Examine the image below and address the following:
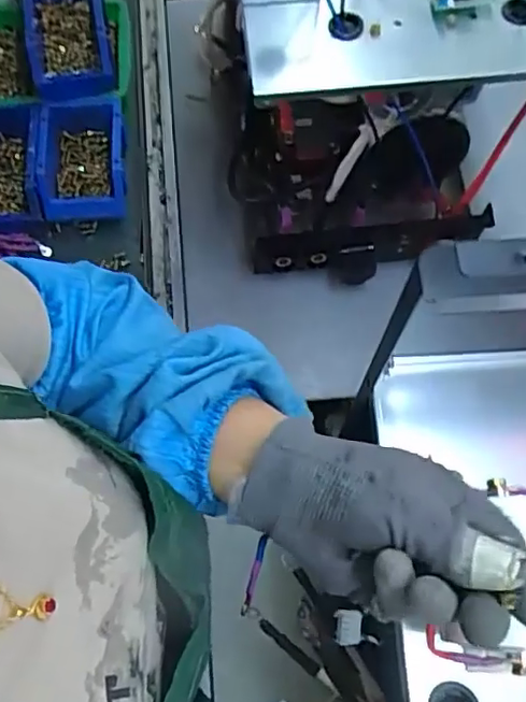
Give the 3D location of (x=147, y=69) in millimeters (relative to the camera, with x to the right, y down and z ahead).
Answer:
(-180, -433, 972)

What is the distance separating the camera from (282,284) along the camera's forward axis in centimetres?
85.7

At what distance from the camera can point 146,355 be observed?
34.1 centimetres

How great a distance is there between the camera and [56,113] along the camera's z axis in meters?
0.842

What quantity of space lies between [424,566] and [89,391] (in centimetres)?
20.2

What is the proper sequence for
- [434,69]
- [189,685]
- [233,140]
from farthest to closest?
[233,140] → [434,69] → [189,685]

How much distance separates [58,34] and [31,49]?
6.2 centimetres

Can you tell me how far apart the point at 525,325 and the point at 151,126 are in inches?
27.88

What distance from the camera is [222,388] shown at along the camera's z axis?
12.62 inches

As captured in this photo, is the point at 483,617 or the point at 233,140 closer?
the point at 483,617

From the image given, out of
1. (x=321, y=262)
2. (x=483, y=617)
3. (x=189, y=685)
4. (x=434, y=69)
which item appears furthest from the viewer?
(x=321, y=262)

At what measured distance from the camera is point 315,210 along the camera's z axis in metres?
0.841

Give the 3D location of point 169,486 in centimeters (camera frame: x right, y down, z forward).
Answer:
(-5.1, 7.4, 32.3)

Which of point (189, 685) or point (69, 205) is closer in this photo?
point (189, 685)

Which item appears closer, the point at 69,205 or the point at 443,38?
the point at 443,38

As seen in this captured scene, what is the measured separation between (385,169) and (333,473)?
62.2 centimetres

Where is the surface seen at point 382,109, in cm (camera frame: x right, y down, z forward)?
(11.3, -22.9, 60.9)

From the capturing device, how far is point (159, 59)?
99.4 centimetres

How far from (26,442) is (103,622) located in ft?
0.293

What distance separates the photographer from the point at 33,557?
0.243m

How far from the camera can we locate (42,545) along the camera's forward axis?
9.74 inches

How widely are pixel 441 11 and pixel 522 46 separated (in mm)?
77

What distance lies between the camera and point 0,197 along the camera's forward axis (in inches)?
32.61
